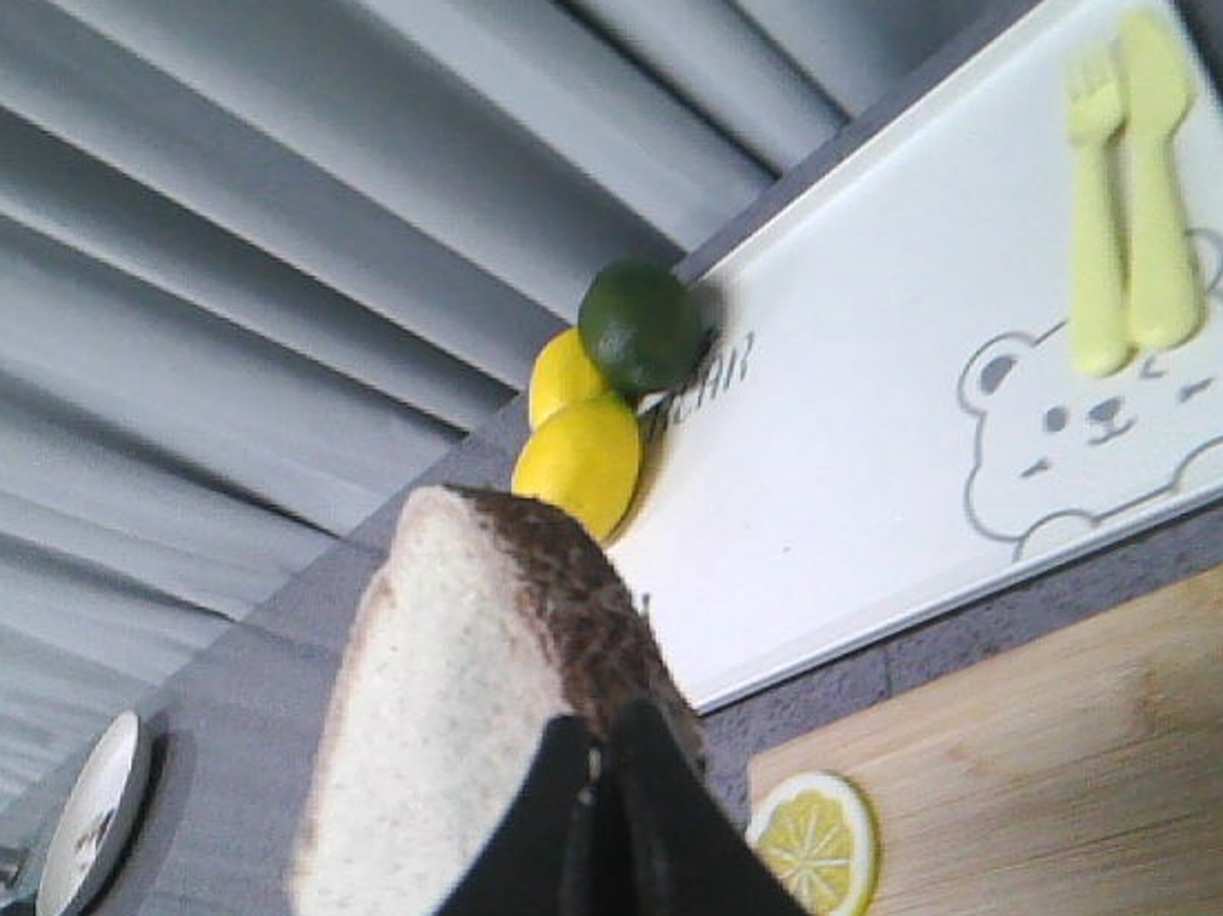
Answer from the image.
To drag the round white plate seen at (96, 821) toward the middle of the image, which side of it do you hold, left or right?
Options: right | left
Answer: right
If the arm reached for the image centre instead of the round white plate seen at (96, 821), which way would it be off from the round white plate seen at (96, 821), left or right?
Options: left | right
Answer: right
